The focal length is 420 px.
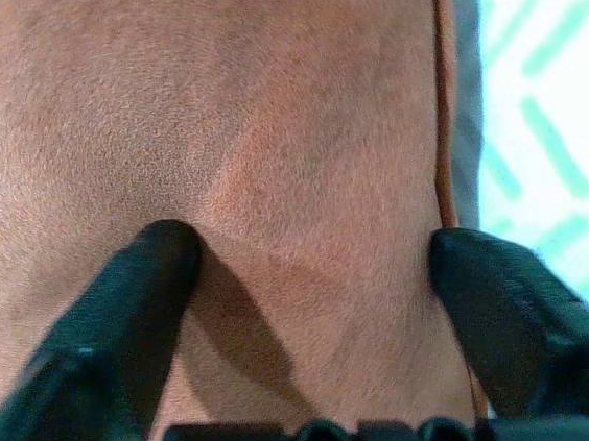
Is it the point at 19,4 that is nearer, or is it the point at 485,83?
the point at 19,4

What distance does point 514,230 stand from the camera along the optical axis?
0.113m

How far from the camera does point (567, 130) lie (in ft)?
0.343

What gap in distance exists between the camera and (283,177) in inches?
3.73

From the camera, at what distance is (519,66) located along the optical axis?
0.110 m

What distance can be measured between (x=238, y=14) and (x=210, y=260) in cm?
5.5

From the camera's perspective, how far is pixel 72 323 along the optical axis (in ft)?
0.213

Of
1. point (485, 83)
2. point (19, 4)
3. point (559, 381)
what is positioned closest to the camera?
point (559, 381)

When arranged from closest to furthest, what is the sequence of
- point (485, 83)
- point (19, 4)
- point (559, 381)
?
point (559, 381), point (19, 4), point (485, 83)

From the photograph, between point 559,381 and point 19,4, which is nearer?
point 559,381

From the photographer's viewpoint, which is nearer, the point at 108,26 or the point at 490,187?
the point at 108,26

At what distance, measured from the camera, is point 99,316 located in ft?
0.216

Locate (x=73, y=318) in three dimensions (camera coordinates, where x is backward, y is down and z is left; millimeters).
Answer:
(-66, 15, 35)

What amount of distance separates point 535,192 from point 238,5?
0.282 ft

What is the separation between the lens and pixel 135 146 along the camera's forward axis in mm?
94

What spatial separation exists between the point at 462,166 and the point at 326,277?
54 mm

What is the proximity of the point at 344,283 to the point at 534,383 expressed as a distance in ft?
0.139

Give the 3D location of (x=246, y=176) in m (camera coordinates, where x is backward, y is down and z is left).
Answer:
(-0.095, -0.010, 0.011)

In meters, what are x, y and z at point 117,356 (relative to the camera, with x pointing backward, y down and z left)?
(-0.063, 0.020, 0.027)

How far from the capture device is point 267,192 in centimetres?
9.5

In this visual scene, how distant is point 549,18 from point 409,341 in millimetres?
87

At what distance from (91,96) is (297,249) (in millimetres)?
57

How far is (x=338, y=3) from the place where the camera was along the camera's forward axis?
8.7 centimetres
